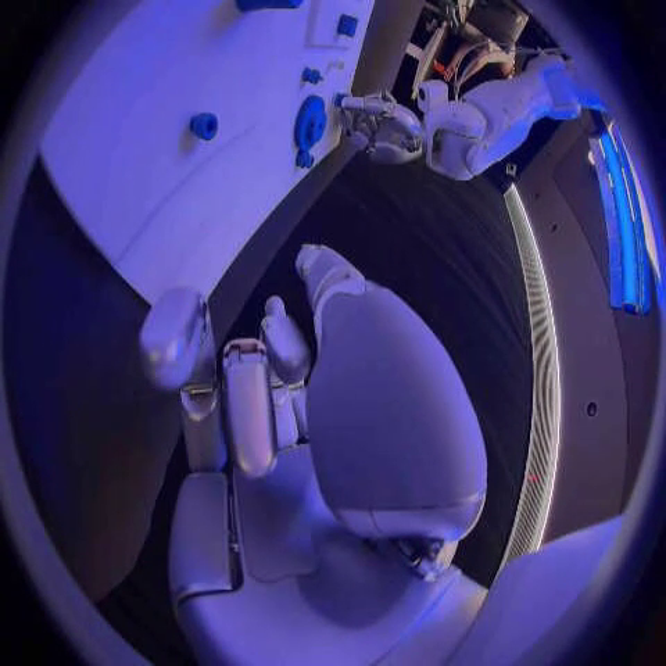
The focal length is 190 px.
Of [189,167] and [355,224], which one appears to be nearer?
[189,167]

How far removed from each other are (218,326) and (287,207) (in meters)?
0.19

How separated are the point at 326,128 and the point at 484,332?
46.34 inches

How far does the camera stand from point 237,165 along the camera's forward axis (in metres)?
0.14

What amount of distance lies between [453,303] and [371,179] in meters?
0.71

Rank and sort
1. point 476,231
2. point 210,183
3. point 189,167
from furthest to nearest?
point 476,231
point 210,183
point 189,167

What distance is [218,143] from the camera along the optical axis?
0.10 m

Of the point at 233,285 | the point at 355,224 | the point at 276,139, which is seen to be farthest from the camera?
the point at 355,224

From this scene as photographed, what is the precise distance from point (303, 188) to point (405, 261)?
69.8 centimetres

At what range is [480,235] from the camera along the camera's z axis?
1.11m

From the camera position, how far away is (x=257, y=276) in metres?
0.31

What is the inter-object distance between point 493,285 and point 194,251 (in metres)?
1.57

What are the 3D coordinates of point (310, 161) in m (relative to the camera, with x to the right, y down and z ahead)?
(-0.025, -0.193, 0.223)

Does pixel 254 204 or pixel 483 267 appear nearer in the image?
pixel 254 204

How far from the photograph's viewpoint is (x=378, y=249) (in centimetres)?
82.6

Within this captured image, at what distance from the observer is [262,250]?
0.28 metres

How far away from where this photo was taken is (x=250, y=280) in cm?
29.2

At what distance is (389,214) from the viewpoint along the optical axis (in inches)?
35.23

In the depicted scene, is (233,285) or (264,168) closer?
(264,168)

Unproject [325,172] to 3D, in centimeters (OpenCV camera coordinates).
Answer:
(-0.6, -28.1, 35.5)

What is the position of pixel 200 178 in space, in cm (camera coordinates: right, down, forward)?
(-9.6, -9.4, 10.5)

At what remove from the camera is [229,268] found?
21.3cm

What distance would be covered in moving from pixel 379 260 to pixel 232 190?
75.9cm
